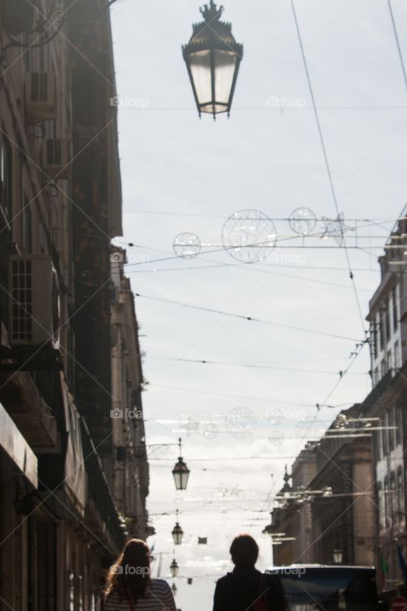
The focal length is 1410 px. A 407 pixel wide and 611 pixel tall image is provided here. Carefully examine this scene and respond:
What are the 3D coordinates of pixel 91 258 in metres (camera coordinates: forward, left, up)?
(32.60, 2.58, 1.08)

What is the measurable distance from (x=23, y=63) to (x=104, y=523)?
1392cm

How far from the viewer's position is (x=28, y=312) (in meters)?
12.4

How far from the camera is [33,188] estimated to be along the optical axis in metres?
20.2

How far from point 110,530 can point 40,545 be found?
13.8 metres

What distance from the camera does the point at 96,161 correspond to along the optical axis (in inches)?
1330

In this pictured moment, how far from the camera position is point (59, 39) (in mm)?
25744

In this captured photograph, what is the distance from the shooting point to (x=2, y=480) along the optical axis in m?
13.7

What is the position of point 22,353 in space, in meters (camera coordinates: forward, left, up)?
(11.31, 1.45, -0.38)

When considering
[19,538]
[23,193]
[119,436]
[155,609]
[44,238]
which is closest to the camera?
[155,609]

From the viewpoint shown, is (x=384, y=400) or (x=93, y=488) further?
(x=384, y=400)

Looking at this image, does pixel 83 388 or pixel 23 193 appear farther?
pixel 83 388

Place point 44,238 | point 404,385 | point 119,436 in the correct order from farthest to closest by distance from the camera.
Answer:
1. point 404,385
2. point 119,436
3. point 44,238

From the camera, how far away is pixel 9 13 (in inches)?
607

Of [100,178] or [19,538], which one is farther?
[100,178]

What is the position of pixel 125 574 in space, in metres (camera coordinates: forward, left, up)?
(9.43, 0.52, -1.81)

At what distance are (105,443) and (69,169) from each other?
23.6 feet

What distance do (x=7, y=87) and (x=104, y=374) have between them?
61.9 ft

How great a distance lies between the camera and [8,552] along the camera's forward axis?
14.2 m

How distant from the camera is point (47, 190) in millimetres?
22984

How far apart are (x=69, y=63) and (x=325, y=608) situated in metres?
13.2

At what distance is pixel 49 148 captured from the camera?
22.4 m

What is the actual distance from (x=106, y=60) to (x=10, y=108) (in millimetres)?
18688
